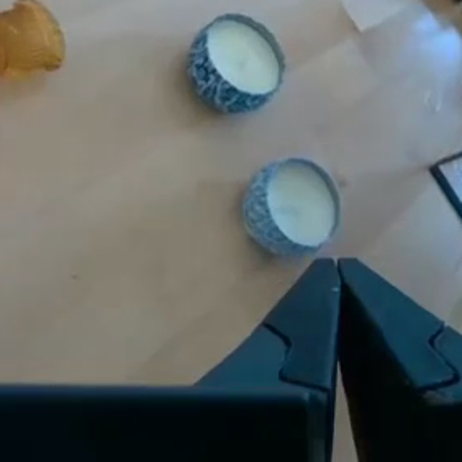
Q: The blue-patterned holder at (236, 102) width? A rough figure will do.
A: 2 inches
